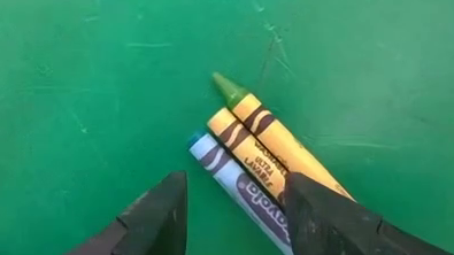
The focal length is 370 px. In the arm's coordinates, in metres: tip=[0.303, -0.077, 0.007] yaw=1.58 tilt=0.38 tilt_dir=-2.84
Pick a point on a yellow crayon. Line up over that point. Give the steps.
Yellow crayon: at (258, 160)
Where the gripper would land: (238, 184)
Offset right in the image ~ 0.006 m
Offset up in the image ~ 0.007 m
Image right, in the arm's axes = (cos(yaw), sin(yaw)) = (cos(1.58), sin(1.58)) = (-0.009, 1.000)
Image up, in the arm's axes = (-sin(yaw), cos(yaw)) = (-1.000, -0.009)
Move = offset right * image right + offset up * image up = 0.006 * (-0.009, 1.000) + 0.007 * (-1.000, -0.009) = (-0.007, 0.006) m
Target = tip + move = (0.303, -0.077) + (-0.007, 0.006) = (0.296, -0.071) m
Length of the move = sqrt((-0.007)**2 + 0.006**2) = 0.009 m
Lined up already (within 0.02 m)? 0.009 < 0.02, so yes
